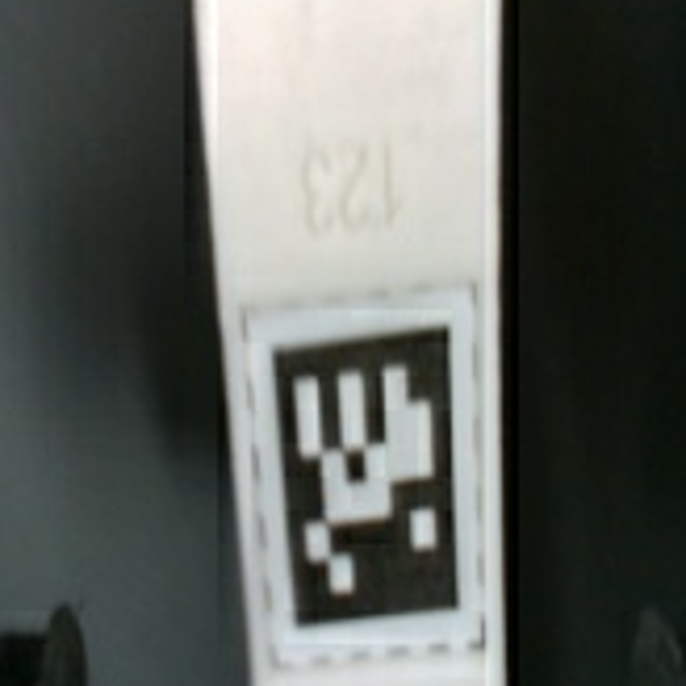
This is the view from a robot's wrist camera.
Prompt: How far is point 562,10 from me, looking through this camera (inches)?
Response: 3.7 inches

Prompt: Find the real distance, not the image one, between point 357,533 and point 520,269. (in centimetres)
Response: 4.0 centimetres

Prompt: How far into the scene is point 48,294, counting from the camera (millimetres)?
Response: 106 millimetres

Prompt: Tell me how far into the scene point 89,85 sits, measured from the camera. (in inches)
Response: 3.9 inches

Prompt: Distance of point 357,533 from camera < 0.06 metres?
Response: no

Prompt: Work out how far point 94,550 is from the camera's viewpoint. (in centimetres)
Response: 11.4 centimetres

